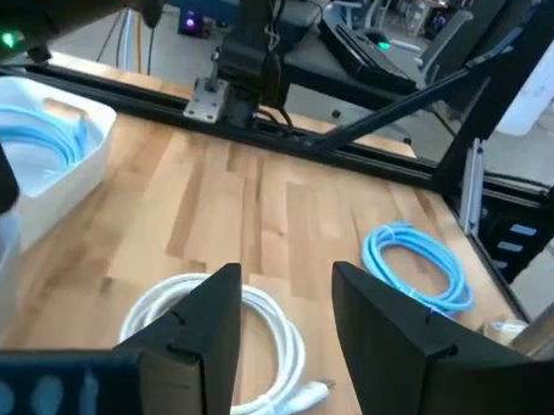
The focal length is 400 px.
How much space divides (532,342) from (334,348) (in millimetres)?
191

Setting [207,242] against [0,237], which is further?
[207,242]

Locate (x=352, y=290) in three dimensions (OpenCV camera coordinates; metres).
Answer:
(0.017, 0.018, 0.089)

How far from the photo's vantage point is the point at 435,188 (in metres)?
0.698

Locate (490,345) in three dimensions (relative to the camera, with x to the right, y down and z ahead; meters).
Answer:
(0.034, 0.022, 0.064)

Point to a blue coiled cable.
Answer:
[418, 264]

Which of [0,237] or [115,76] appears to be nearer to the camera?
[0,237]

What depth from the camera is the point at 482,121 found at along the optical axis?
62.1 cm

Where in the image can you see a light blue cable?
(42, 139)

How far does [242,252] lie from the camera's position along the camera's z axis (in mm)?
467

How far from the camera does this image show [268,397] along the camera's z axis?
1.053ft

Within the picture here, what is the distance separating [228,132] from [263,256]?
0.817ft

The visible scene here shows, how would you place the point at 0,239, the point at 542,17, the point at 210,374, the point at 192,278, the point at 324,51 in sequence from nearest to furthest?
the point at 210,374
the point at 0,239
the point at 192,278
the point at 542,17
the point at 324,51

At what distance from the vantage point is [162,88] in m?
0.694

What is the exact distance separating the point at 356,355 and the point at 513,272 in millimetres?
855

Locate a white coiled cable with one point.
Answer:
(287, 349)

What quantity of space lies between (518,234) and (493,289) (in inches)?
11.34

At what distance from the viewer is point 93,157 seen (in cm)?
42.0

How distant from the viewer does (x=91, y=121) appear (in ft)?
1.443

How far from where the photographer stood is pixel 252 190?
574 millimetres
